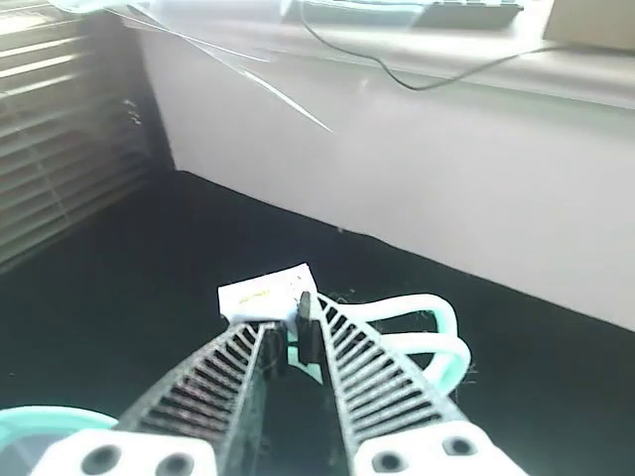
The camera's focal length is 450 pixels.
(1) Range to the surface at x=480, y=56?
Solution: 40.9 centimetres
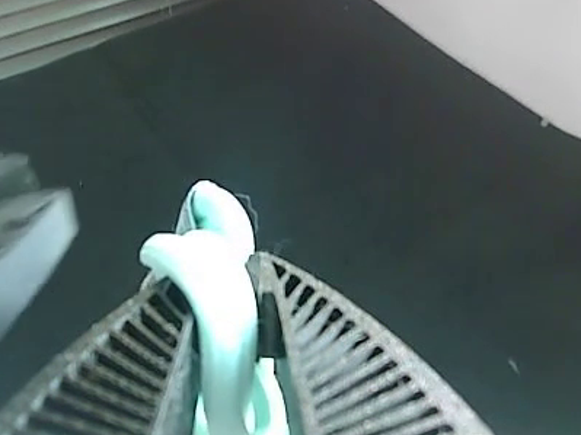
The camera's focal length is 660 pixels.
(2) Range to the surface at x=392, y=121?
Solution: 55.3 centimetres
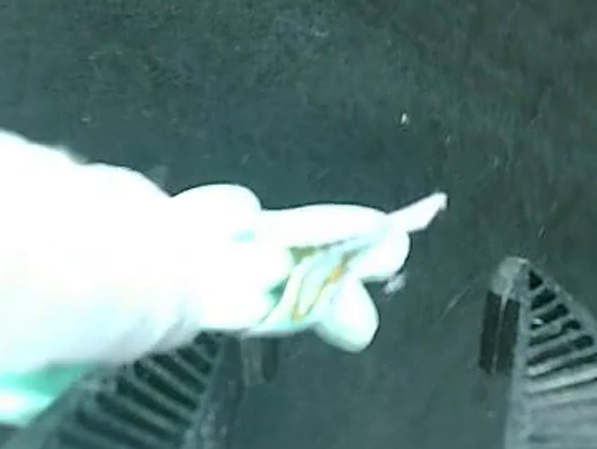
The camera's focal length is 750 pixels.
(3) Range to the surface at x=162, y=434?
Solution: 9.6 centimetres
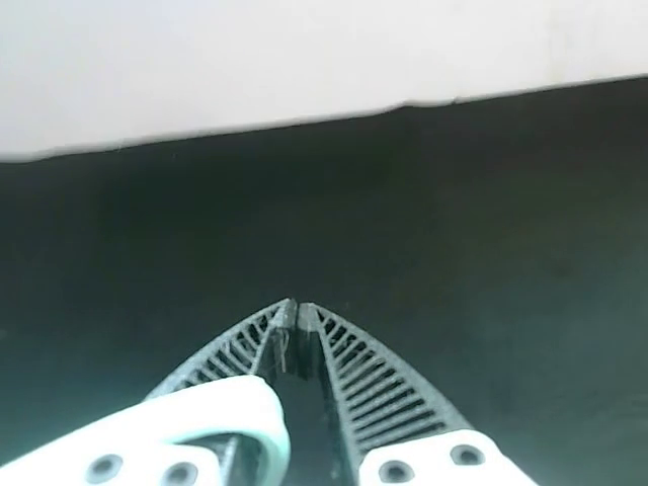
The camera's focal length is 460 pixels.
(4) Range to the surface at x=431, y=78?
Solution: 46.2 centimetres
